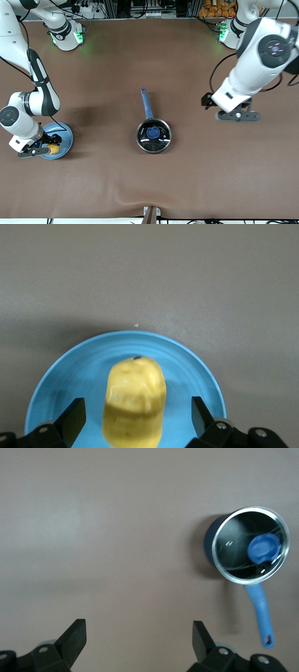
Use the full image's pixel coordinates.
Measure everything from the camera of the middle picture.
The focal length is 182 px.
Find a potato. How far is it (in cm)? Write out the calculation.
Position in the image: (135, 406)
Edge pixels: (105, 399), (164, 406)
Span in the image = √((164 − 105)² + (406 − 399)²) = 59 px
Physical span ≈ 5.3 cm
Distance from the camera = focal length × physical span ÷ span in the image = 182 × 5.3 ÷ 59 = 16.3 cm
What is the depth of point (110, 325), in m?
0.20
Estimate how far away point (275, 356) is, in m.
0.21
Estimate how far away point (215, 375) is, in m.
0.21
